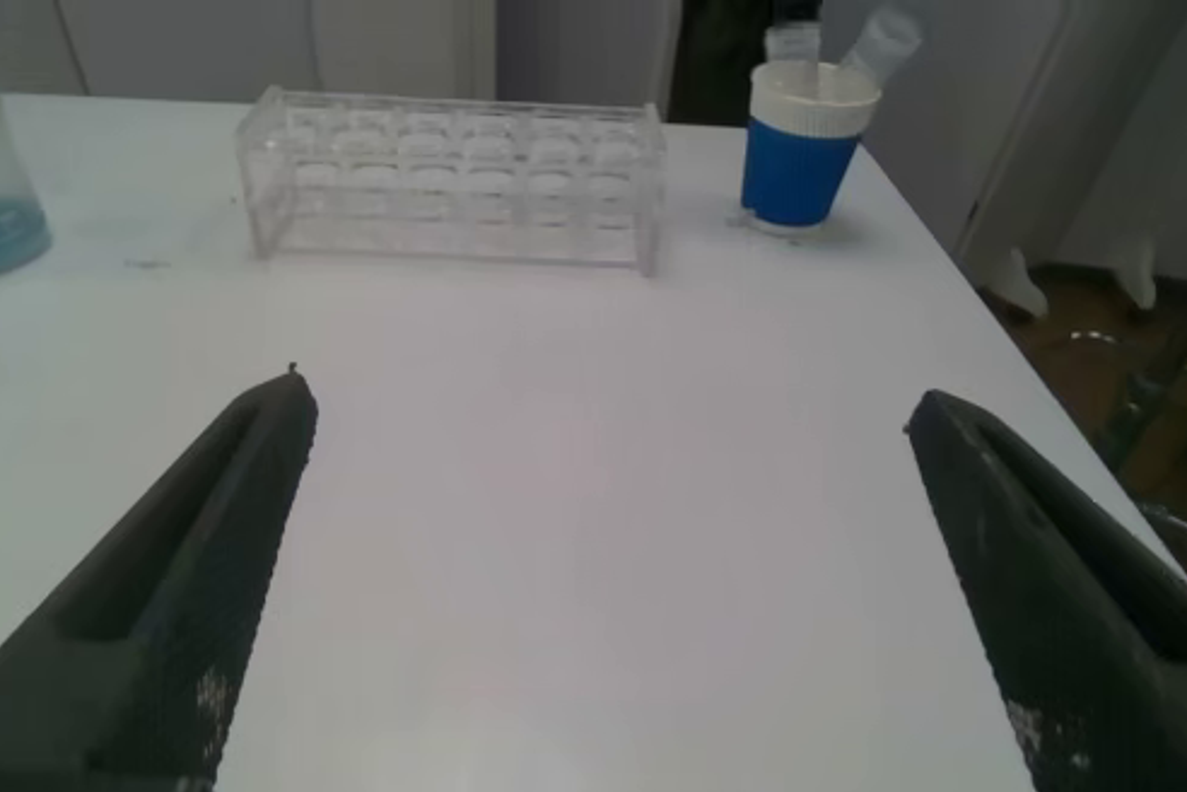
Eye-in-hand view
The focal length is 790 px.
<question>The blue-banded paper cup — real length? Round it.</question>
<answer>roughly 10 cm</answer>
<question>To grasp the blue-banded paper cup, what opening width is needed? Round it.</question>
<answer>roughly 6 cm</answer>
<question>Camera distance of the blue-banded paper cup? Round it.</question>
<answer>roughly 45 cm</answer>
